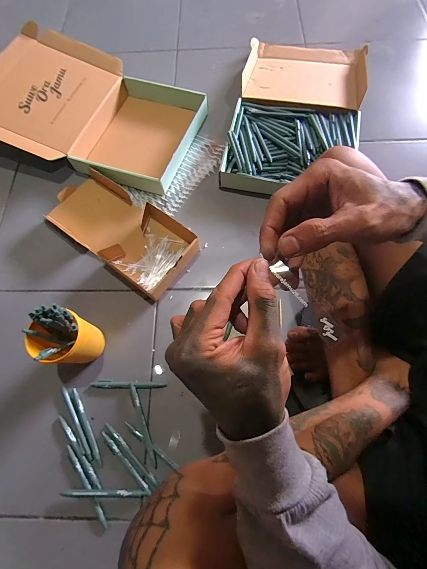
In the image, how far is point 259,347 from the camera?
0.186 metres

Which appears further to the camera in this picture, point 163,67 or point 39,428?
point 163,67

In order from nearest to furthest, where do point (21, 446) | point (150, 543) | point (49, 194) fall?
point (150, 543), point (21, 446), point (49, 194)

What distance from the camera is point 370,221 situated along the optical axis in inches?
7.87

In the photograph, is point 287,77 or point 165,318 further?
point 287,77

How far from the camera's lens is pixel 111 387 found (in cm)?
52.0

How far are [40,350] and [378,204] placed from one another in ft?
1.617

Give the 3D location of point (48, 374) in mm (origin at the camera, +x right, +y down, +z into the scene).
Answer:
(-326, 179, 543)

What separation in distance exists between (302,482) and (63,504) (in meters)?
0.464

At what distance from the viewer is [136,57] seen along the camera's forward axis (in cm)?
78.3

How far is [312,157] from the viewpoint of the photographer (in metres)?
0.637

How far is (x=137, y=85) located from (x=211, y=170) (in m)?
0.324

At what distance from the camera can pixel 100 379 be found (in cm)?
52.5

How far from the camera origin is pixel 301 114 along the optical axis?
675 mm

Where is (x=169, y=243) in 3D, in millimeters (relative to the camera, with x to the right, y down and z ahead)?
(-100, -93, 622)

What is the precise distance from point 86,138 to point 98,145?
33 millimetres

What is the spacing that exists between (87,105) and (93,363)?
2.093ft

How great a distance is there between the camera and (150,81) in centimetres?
73.2

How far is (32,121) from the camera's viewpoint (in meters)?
0.662

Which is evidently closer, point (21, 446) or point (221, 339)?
point (221, 339)

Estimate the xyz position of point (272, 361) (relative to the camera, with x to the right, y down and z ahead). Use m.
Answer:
(0.040, 0.052, 0.185)

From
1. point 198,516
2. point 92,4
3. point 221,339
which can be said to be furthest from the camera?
point 92,4

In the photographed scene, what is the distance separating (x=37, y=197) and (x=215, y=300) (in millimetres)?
680
